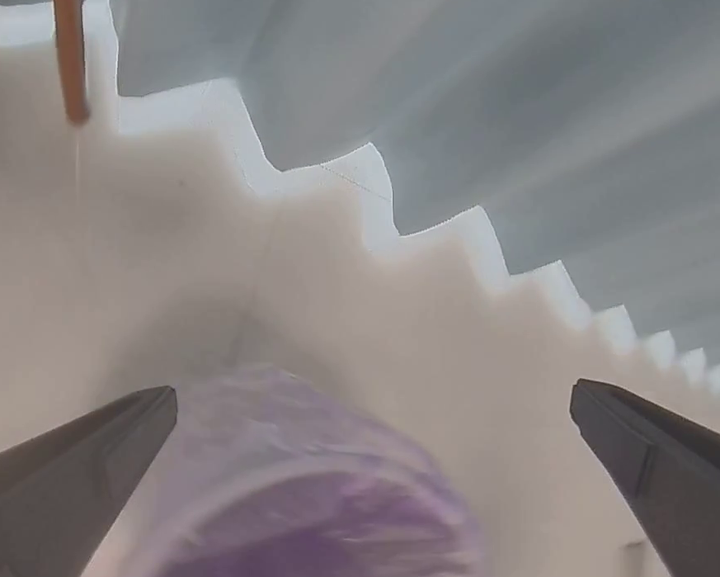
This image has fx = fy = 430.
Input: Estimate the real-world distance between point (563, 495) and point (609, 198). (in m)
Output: 0.486 m.
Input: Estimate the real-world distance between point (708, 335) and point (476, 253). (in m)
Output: 0.661 m.
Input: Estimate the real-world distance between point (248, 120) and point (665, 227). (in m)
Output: 0.540 m.
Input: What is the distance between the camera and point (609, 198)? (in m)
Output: 0.496 m.
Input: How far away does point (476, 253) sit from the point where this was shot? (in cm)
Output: 68.5 cm.
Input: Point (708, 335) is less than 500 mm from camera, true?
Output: No.
